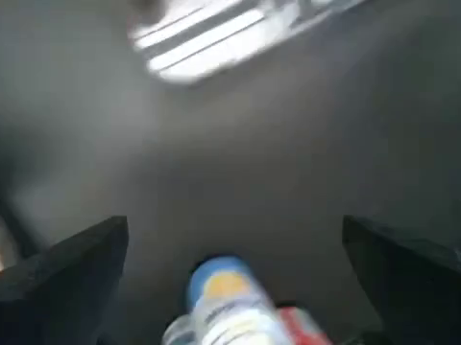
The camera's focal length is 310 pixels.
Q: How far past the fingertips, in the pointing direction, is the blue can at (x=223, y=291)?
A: Around 9.1 cm forward.
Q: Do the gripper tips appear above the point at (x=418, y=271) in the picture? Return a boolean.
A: True.
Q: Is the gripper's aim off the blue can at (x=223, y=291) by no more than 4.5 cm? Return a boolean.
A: false
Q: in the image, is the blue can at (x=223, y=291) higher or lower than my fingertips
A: In the image, the blue can at (x=223, y=291) appears lower than the fingertips.
